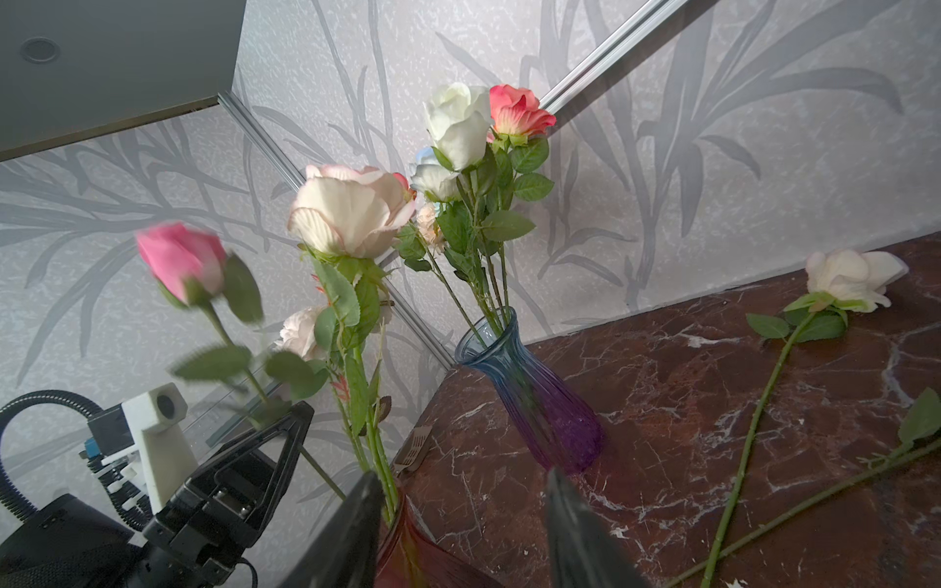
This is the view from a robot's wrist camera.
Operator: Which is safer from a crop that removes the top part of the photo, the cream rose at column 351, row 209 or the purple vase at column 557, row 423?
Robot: The purple vase
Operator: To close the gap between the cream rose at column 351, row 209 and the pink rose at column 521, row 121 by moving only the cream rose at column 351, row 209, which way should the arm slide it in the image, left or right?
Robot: Right
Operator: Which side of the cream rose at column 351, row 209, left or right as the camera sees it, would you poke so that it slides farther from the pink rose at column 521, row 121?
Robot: Right
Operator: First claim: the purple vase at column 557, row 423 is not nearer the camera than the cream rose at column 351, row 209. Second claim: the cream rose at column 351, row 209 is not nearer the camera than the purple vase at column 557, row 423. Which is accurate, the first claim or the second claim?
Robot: The first claim
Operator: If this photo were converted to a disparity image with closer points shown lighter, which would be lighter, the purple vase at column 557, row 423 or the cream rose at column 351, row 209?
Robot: The cream rose
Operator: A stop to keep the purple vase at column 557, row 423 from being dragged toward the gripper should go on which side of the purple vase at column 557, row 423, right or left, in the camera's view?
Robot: Left
